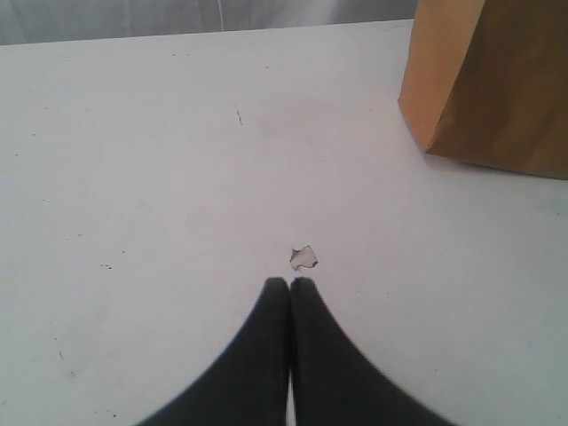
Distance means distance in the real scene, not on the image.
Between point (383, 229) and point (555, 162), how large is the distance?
0.168 m

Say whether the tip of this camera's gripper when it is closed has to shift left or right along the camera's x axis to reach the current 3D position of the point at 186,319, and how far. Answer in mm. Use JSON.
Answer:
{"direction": "left", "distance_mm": 65}

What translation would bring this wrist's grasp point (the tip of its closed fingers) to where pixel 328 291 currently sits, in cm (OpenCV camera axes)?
(3.1, 3.8, 19.1)

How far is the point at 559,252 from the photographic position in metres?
0.350

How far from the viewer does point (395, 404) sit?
0.064 meters

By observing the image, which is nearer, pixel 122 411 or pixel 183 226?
pixel 122 411

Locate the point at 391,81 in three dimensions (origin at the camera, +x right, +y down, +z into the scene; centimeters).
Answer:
(14.6, -14.9, 58.3)

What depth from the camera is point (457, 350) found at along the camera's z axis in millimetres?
277

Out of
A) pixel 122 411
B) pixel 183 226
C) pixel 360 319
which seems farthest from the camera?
pixel 183 226

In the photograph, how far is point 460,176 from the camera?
1.404 ft

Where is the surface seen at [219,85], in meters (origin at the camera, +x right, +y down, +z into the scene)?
(-0.080, -0.138, 0.563)

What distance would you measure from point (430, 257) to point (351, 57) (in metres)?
0.392

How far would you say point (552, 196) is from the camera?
0.408 m

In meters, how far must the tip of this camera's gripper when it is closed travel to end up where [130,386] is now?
0.179

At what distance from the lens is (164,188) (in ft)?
1.306

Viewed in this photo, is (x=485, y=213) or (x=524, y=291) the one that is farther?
(x=485, y=213)

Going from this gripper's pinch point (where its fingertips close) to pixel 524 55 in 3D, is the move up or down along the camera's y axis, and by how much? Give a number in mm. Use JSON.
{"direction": "up", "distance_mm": 134}

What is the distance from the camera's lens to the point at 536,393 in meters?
0.256

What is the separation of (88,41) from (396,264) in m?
0.591

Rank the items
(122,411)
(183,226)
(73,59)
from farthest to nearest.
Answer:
(73,59) → (183,226) → (122,411)

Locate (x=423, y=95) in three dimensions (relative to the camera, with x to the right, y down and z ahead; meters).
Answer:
(0.137, -0.095, 0.425)

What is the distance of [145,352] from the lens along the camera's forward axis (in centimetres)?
27.0

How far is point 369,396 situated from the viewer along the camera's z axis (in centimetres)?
6.6

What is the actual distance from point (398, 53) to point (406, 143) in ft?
0.807

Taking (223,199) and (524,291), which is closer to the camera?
(524,291)

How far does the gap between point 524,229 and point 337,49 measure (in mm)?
404

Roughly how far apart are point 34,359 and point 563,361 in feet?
1.061
